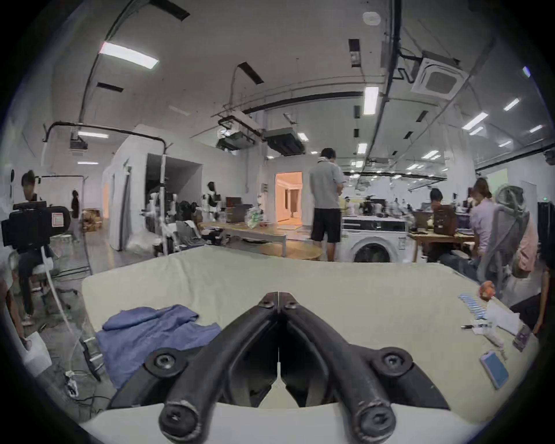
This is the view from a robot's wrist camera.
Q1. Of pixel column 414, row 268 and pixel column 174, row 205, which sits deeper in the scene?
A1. pixel column 174, row 205

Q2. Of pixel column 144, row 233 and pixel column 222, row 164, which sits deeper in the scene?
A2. pixel column 222, row 164

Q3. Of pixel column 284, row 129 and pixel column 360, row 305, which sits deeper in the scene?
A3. pixel column 284, row 129

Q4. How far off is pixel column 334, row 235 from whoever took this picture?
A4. 6.6 ft

